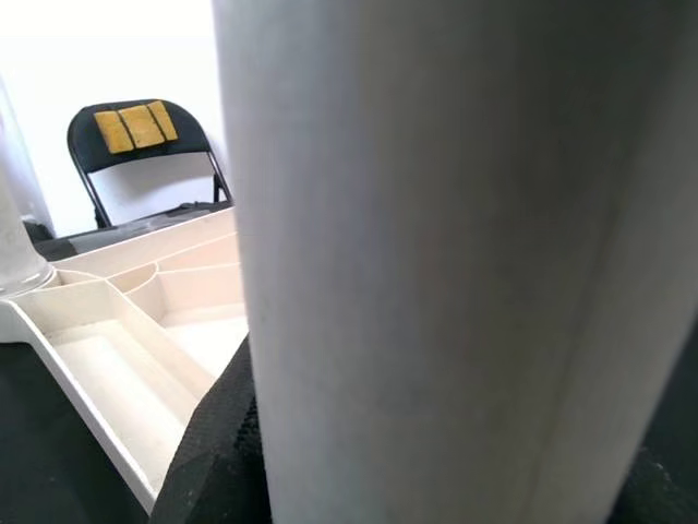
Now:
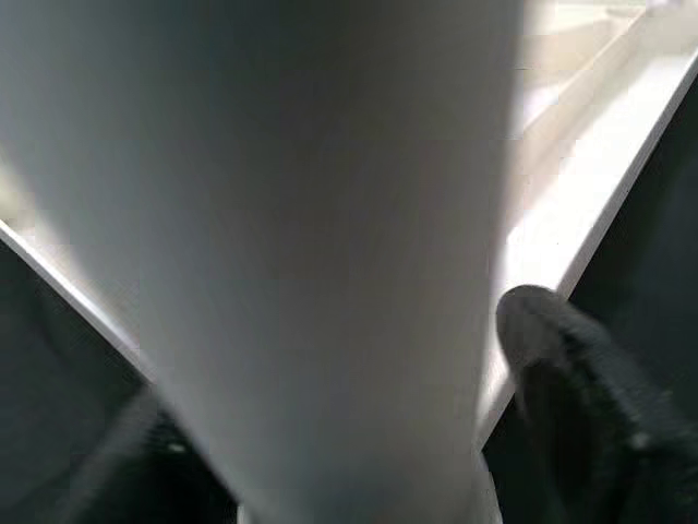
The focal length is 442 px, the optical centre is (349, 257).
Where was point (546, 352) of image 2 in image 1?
on the gripper
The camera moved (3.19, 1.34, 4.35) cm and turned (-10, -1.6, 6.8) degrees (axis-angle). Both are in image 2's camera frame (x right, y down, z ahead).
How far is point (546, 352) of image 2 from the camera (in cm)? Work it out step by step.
In image 1: it moves with the camera, so can't triangulate
Estimated depth ~ 7.3 cm
